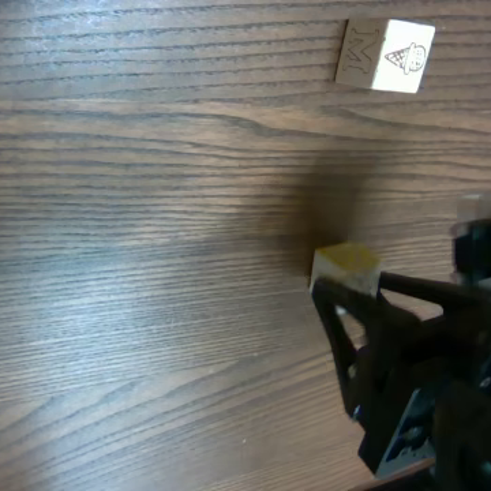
hmm, the block at (x=388, y=42)... left of my hand or right? Tell me briefly.
Right for the block at (x=388, y=42).
wrist view, how much up or down to line the jaws with the block at (x=388, y=42)? A rough figure will do. Tell me briefly.
Should be 7 cm up.
would 36 cm of forward travel leave the gripper short of the block at (x=388, y=42)
(Y/N)
N
